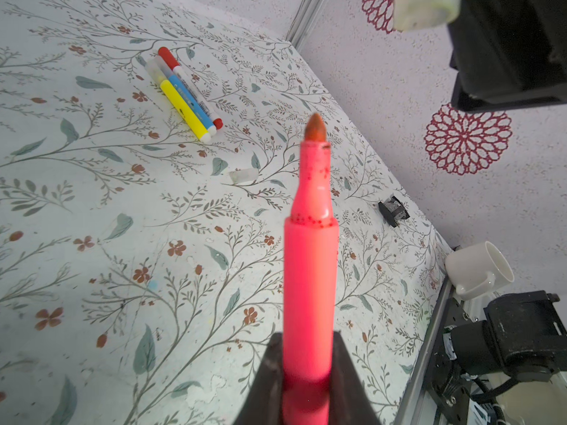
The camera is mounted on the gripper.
If this photo were rotated a quarter turn clockwise, which part would the white mug end up in, top or bottom? Bottom.
Sliding the white mug straight sideways out of the frame, which way is the shorter trip, left or right? Right.
